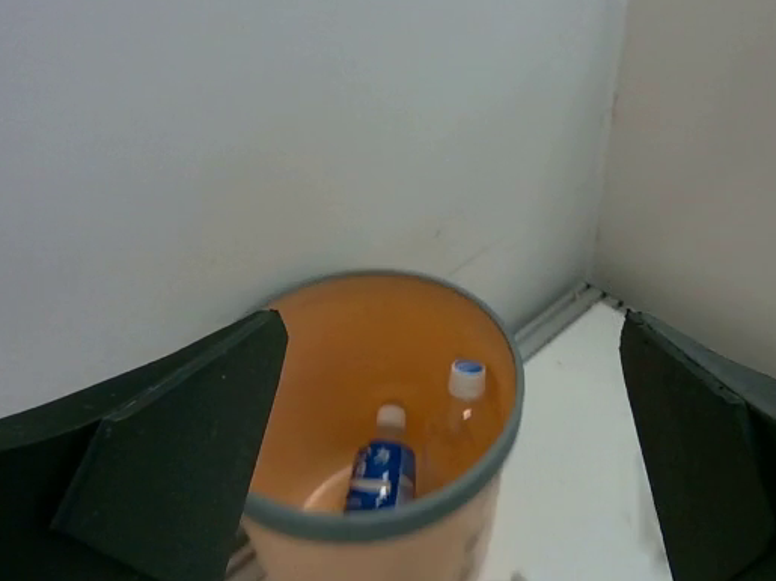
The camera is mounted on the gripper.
Looking at the image, is the bin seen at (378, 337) situated on the gripper's left or right? Tell me briefly.
From what I can see, left.
In this picture, the bottle seen at (384, 465) is left of the gripper or right? Tell me briefly.
Left!
Robot self-check: advance 9 centimeters in gripper direction; still short of the bin?
yes
